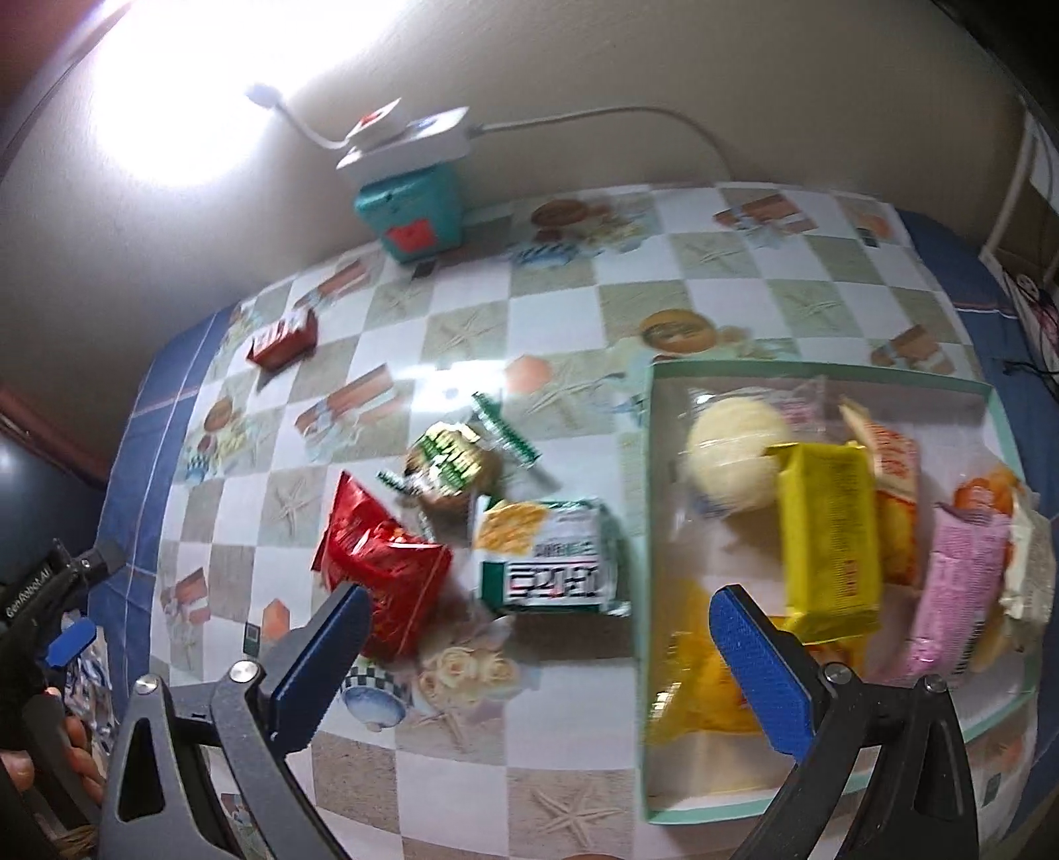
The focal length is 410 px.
the yellow packet at (832, 574) is the destination; in depth from the camera, the green biscuit packet at (542, 556) goes closer
Carrying the yellow packet at (832, 574) to the green biscuit packet at (542, 556) means a horizontal move to the left in the frame.
